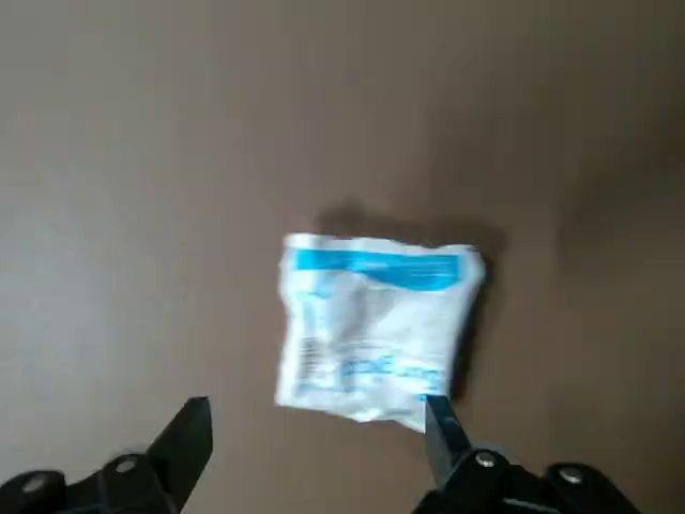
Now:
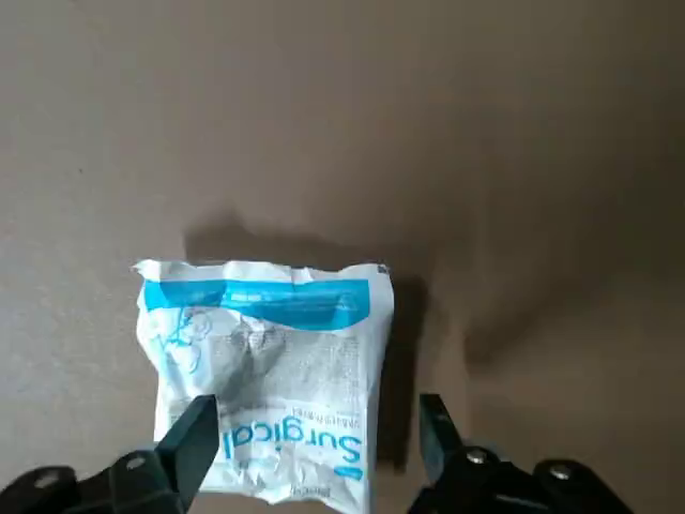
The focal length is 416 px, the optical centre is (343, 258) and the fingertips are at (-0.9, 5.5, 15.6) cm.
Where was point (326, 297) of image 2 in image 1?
[429, 266]
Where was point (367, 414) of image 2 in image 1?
[449, 355]
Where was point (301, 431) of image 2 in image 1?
[395, 366]
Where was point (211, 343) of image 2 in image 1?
[337, 297]
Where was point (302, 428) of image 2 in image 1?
[396, 365]
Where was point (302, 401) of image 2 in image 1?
[400, 344]
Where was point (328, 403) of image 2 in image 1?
[420, 345]
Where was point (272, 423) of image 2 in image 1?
[374, 360]
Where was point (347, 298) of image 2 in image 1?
[443, 268]
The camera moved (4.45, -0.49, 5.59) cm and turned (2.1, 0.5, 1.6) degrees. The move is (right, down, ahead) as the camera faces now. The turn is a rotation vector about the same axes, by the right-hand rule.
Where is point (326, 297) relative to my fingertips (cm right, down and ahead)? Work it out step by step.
Same point in image 1: (429, 266)
Lens distortion: small
Corrected for the turn = (429, 266) rotated by (-2.1, -0.5, -1.6) degrees = (426, 279)
Disparity in x = 426 - 326 = 100 px
Pixels from centre = 426 - 343 = 83 px
Depth = (focal length * move right - pixels from centre * move ahead) / disparity = (416 * 4.45 - 83 * 5.59) / 100 = (1851.2 - 463.97) / 100 = 1387.23 / 100 = 13.9 cm
Right of the camera = (x - centre x) * depth / focal length = (326 - 343) * 13.9 / 416 = -0.6 cm
Down from the camera = (y - centre y) * depth / focal length = (297 - 258) * 13.9 / 416 = 1.3 cm
Offset = (right, down, depth) - fingertips = (-0.6, 1.3, 13.9) - (-0.9, 5.5, 15.6) = (0.3, -4.2, -1.7) cm
Would closing now pinch that exact spot? no
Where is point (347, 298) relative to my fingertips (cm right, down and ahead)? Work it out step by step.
Same point in image 1: (443, 268)
Lens distortion: small
Corrected for the turn = (443, 268) rotated by (-2.1, -0.5, -1.6) degrees = (440, 280)
Disparity in x = 440 - 347 = 93 px
Pixels from centre = 440 - 343 = 97 px
Depth = (focal length * move right - pixels from centre * move ahead) / disparity = (416 * 4.45 - 97 * 5.59) / 93 = (1851.2 - 542.23) / 93 = 1308.97 / 93 = 14.1 cm
Right of the camera = (x - centre x) * depth / focal length = (347 - 343) * 14.1 / 416 = 0.1 cm
Down from the camera = (y - centre y) * depth / focal length = (298 - 258) * 14.1 / 416 = 1.4 cm
Offset = (right, down, depth) - fingertips = (0.1, 1.4, 14.1) - (-0.9, 5.5, 15.6) = (1.0, -4.1, -1.5) cm
Would closing now pinch that exact spot? no
